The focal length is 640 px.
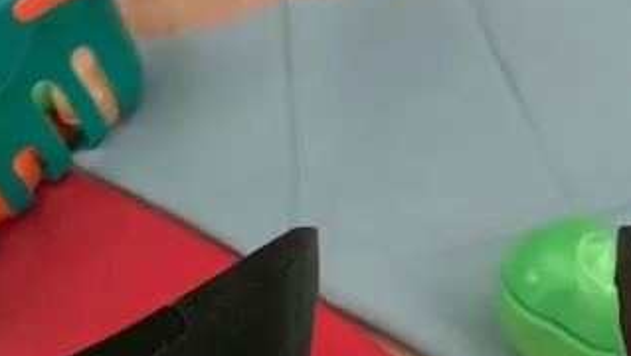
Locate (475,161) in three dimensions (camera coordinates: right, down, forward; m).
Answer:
(0.072, -0.007, 0.282)

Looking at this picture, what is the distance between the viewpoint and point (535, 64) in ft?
1.033

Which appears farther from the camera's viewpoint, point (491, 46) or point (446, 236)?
point (491, 46)

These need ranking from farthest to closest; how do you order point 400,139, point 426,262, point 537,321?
1. point 400,139
2. point 426,262
3. point 537,321

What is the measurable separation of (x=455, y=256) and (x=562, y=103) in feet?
0.327

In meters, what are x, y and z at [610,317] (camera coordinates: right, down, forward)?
(0.086, 0.041, 0.178)

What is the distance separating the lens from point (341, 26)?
388 millimetres

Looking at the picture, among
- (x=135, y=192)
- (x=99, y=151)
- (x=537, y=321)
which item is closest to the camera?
(x=537, y=321)

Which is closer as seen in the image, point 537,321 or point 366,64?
point 537,321

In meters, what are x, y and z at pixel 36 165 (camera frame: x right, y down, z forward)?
(-0.138, -0.007, 0.344)

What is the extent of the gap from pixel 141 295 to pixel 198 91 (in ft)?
0.460

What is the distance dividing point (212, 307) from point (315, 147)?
9.61 inches

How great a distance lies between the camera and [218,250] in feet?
0.944

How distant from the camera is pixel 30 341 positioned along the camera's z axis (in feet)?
0.939

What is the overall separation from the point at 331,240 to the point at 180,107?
0.488 feet

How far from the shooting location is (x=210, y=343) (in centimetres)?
6.9

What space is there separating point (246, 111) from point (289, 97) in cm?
2.5

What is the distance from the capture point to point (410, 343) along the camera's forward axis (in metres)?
0.225

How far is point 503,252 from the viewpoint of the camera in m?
0.242

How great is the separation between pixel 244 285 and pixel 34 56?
271 millimetres

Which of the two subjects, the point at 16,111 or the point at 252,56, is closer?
the point at 16,111

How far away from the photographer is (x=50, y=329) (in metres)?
0.288

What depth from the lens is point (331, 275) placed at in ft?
0.842
